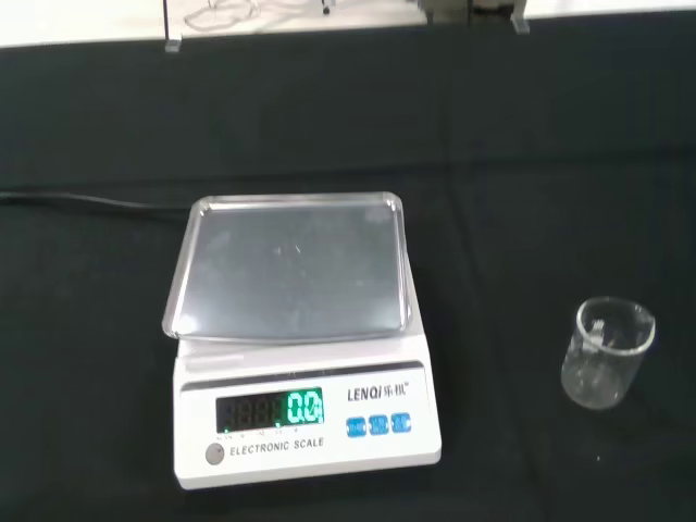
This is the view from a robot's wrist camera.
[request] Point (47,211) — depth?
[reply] about 68.5 cm
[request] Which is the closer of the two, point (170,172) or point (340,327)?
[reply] point (340,327)
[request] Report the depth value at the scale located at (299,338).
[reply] about 48.3 cm
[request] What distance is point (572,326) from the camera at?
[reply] about 57.0 cm
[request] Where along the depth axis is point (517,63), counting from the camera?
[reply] about 88.4 cm
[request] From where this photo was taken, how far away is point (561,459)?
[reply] about 48.5 cm
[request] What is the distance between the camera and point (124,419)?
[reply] about 51.4 cm
